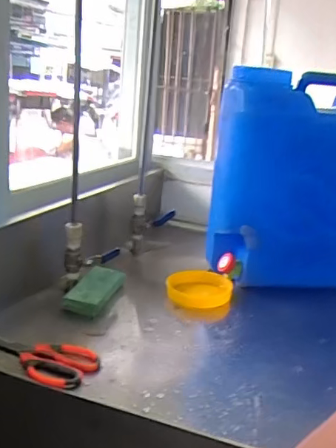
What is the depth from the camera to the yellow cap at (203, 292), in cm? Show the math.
Edge pixels: (166, 289), (233, 289)
Physical size across the line of sight ~ 12.9 cm
Size in the image = 233 - 166 = 67 px
Focal length ~ 500 px
Depth = focal length * physical size / size in the image = 500 * 12.9 / 67 = 96.3 cm
